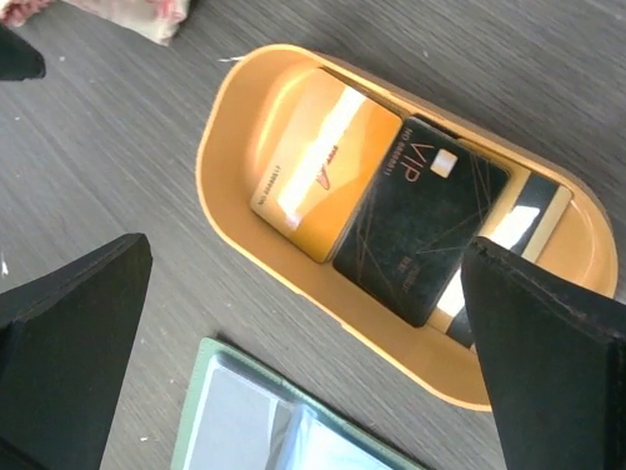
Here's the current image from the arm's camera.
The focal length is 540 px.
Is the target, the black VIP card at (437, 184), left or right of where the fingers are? Right.
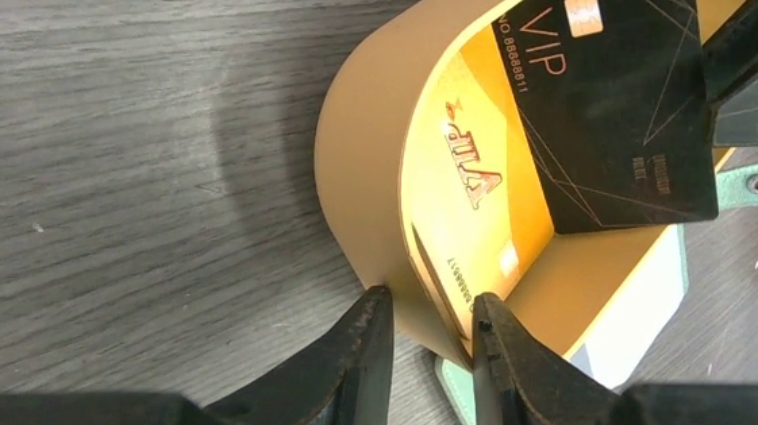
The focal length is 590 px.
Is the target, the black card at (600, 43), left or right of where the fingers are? Right.
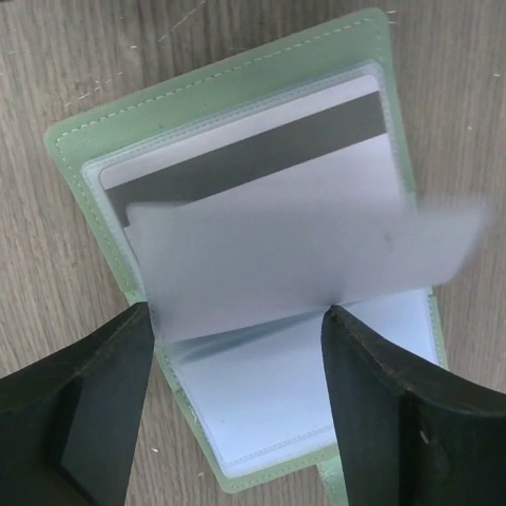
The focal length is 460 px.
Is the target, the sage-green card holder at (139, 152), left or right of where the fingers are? Left.
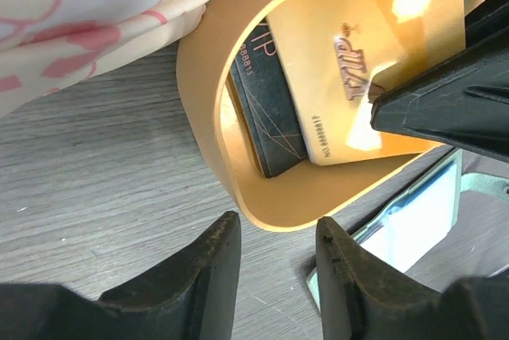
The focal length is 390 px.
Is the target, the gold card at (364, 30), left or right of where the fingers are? Right.
